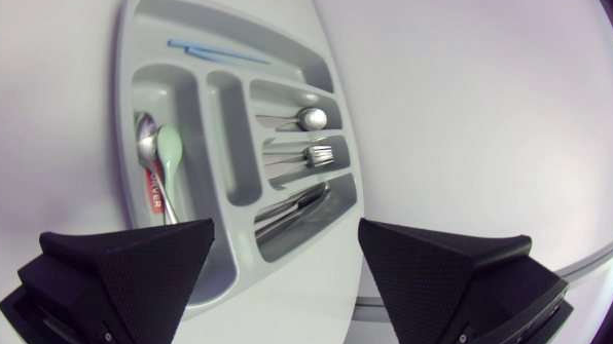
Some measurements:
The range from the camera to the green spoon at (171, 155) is 171 mm.
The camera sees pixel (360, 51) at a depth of 612 mm.
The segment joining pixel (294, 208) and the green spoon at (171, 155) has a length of 184 mm.
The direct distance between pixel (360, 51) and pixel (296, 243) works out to 589 mm.
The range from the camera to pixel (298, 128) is 378 mm.
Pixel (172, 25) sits 179 mm from the camera.
